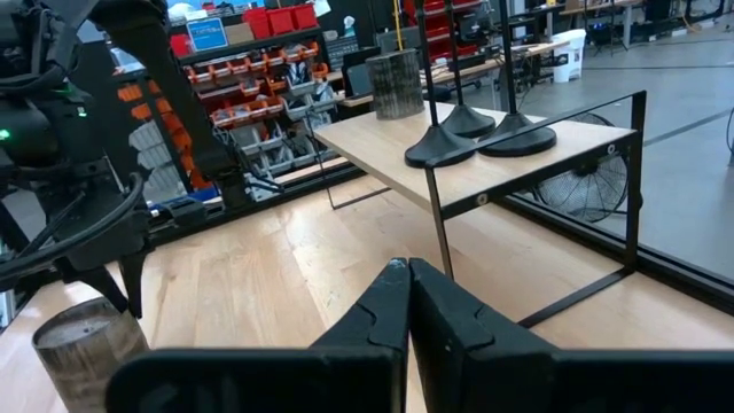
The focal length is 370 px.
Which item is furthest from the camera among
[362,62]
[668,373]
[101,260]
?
[362,62]

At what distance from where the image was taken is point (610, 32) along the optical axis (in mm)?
5065

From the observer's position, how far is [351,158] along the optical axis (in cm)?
43.9

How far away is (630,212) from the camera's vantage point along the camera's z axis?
0.345 metres

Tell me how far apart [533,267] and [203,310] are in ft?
1.343

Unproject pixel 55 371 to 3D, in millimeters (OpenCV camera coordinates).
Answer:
(-276, 144, 321)

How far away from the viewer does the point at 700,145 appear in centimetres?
239.3

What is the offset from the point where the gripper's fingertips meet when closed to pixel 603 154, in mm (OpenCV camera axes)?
(185, -63, 197)

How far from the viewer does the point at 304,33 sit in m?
2.189

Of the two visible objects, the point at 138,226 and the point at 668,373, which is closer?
the point at 668,373

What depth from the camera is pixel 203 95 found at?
7.225 feet

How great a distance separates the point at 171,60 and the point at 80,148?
11.28 inches

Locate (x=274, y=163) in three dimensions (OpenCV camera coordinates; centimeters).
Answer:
(-61.5, -28.6, 238.7)

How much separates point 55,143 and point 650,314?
1.667 ft

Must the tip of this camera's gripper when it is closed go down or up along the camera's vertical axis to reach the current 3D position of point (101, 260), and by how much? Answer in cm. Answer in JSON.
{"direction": "down", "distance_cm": 2.6}

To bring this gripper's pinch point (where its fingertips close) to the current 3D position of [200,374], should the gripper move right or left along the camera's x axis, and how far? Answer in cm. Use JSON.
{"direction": "left", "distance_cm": 2.6}

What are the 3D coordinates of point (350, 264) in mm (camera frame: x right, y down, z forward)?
(-26, 76, 497)

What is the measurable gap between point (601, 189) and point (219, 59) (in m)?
2.183

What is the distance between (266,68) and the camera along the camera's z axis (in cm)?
220.3

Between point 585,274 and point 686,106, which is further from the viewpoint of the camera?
point 686,106

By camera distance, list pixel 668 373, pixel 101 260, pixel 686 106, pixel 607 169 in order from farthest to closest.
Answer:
pixel 686 106, pixel 607 169, pixel 101 260, pixel 668 373

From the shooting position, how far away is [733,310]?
299 mm

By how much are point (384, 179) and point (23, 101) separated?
0.934 feet

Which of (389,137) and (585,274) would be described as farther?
(389,137)

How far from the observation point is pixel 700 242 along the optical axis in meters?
1.578

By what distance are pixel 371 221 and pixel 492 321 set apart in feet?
1.761

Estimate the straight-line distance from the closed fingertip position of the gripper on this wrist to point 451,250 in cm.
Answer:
38.1
